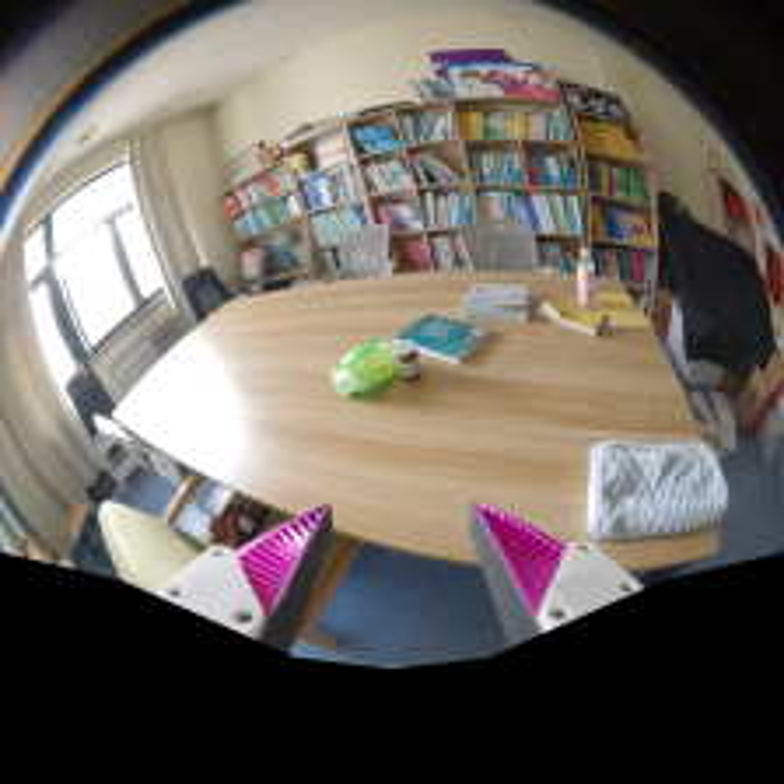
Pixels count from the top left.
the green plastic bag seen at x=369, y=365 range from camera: 0.757 m.
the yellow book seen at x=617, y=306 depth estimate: 0.819 m.
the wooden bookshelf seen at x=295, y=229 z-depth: 2.489 m.
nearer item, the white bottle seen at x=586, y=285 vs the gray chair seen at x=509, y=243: The white bottle.
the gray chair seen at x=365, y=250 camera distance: 2.226 m.
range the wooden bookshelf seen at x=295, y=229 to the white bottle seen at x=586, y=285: 2.570 m.
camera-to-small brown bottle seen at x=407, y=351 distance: 0.725 m.
